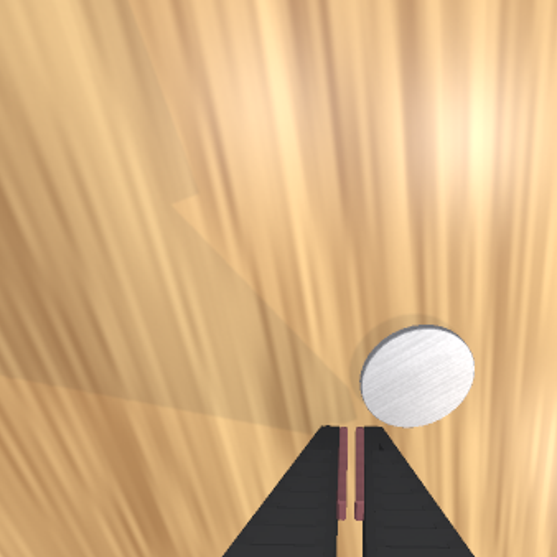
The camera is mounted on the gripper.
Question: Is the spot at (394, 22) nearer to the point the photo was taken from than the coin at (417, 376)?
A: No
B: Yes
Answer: B

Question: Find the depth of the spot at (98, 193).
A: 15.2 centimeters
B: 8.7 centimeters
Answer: B

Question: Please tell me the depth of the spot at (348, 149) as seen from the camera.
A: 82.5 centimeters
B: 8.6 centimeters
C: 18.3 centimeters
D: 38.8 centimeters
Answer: B

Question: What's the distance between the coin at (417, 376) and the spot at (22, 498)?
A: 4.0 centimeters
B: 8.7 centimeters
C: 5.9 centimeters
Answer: B

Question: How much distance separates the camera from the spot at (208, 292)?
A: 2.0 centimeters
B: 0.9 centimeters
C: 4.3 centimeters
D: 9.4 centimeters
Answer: D

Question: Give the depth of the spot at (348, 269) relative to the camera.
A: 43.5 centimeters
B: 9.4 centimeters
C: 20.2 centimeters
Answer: B

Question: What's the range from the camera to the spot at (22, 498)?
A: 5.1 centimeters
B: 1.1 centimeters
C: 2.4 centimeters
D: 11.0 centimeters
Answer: D

